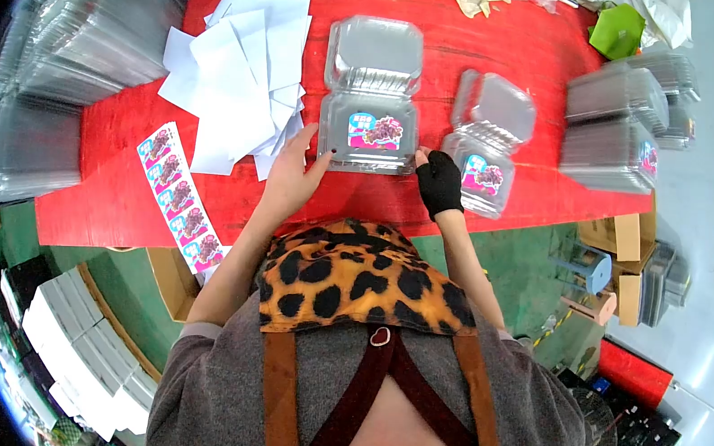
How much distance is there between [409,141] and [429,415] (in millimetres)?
421

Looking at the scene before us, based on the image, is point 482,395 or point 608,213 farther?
point 608,213

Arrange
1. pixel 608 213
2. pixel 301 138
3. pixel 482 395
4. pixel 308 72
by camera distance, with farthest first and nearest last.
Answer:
pixel 608 213
pixel 308 72
pixel 301 138
pixel 482 395

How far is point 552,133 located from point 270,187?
72.8cm

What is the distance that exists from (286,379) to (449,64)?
64.9 cm

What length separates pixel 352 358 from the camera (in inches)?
7.52

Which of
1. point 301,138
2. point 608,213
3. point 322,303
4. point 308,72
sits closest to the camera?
point 322,303

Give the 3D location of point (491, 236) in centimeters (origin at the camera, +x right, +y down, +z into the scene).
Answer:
(90.6, 9.7, 170.9)

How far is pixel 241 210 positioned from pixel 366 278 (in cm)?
36.4

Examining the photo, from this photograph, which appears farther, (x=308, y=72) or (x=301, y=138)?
(x=308, y=72)

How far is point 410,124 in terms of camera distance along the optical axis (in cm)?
46.2

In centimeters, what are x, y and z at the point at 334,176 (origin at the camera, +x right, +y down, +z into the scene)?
(-4.5, -9.4, 54.8)

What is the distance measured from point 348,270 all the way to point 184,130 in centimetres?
48.6

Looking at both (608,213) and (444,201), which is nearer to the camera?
(444,201)

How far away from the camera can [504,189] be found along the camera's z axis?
53.7cm

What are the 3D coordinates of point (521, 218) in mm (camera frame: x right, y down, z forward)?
(415, -8, 608)

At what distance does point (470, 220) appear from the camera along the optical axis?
0.598m

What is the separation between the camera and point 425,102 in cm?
54.1

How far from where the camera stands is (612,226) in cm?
154.7

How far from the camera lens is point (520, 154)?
1.918ft

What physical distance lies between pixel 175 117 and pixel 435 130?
0.576 metres

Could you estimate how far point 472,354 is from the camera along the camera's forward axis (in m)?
0.204

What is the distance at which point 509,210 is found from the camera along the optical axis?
0.599 m
